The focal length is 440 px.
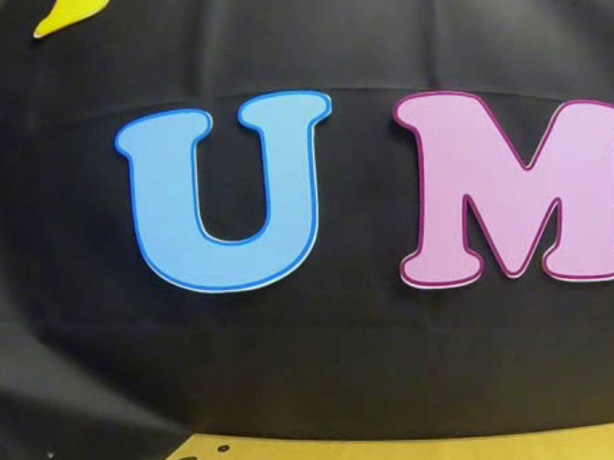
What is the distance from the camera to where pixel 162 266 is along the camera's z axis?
0.650 meters

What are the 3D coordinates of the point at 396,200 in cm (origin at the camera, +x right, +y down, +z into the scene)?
(12.1, -4.9, 58.8)

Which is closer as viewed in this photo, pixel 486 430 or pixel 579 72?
pixel 579 72

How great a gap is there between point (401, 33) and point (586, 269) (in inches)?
18.86

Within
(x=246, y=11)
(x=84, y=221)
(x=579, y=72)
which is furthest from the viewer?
(x=84, y=221)

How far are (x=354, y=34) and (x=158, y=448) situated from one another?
35.48 inches

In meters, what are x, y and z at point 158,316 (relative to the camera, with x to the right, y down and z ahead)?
(-0.250, 0.151, 0.676)

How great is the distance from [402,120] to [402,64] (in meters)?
0.098

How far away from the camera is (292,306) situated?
63.5cm

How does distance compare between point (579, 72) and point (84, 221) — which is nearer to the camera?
point (579, 72)

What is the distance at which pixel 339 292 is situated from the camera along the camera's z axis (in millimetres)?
619

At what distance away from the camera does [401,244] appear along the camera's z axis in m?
0.593

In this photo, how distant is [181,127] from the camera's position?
2.046ft

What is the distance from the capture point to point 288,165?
607 millimetres

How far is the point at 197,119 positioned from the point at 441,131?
35.0 centimetres

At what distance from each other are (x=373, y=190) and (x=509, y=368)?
37.9 cm

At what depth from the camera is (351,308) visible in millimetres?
619

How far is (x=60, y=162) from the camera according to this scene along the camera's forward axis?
2.198 ft

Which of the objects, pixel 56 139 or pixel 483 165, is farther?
pixel 56 139

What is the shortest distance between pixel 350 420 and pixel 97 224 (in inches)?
22.57

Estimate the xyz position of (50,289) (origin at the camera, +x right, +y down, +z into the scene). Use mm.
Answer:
(-489, 97, 709)

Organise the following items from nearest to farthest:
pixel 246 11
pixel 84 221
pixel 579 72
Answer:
pixel 579 72 < pixel 246 11 < pixel 84 221

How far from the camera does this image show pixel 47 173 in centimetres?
67.7
